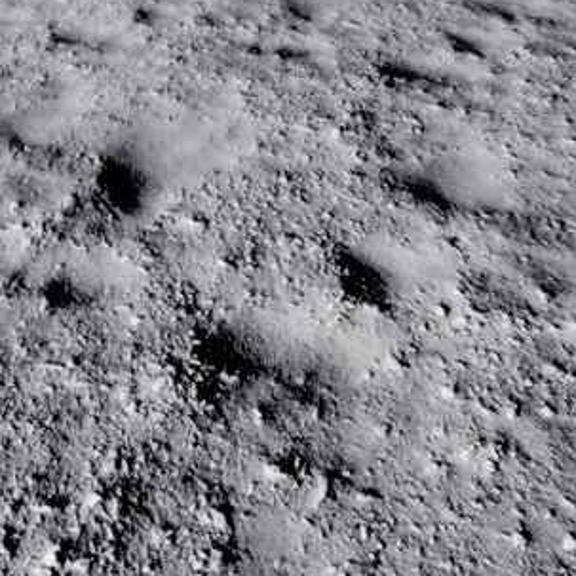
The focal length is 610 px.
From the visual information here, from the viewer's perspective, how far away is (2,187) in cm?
544

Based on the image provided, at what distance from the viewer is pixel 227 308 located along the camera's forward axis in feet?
13.2

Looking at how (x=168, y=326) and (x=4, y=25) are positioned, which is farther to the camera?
(x=4, y=25)

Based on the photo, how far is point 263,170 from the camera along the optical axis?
207 inches

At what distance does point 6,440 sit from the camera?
3417 mm

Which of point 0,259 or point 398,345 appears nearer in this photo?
point 398,345

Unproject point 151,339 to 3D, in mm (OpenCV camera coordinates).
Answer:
(-823, 326, 3903)

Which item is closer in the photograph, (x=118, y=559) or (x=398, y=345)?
(x=118, y=559)

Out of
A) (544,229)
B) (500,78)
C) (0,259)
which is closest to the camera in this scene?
(544,229)

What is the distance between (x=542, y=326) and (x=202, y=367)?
208cm

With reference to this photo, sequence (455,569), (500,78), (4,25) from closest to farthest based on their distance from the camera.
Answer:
1. (455,569)
2. (500,78)
3. (4,25)

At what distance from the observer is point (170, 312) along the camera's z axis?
13.4ft

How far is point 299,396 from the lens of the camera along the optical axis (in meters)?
3.42

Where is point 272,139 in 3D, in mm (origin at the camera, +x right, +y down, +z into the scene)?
(-106, -1332, 5618)

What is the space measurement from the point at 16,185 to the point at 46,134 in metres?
0.86

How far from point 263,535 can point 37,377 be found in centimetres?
175

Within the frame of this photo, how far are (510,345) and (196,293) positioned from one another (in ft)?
6.78

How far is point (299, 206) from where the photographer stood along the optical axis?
15.8 feet

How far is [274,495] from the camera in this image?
2.96m

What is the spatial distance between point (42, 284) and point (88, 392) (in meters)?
1.16

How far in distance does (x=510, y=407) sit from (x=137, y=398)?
2.08 meters

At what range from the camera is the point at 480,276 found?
3985 mm

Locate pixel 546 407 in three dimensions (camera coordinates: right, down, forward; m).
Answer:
(1.42, 0.66, 3.15)
